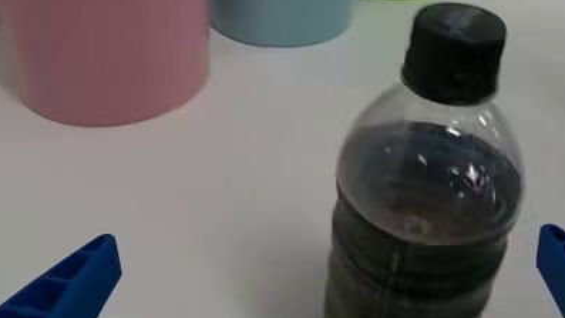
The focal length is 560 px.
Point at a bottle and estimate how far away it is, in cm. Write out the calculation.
Pixel: (421, 243)
Opposite edges: (334, 204), (516, 221)
Apparent size = √((516 - 334)² + (221 - 204)²) = 183 px
Real size ≈ 6.5 cm
Distance = focal length · real size / apparent size = 560 · 6.5 / 183 = 19.9 cm
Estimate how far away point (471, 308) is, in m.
0.212
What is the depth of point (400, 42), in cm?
56.4
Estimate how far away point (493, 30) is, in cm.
17.5
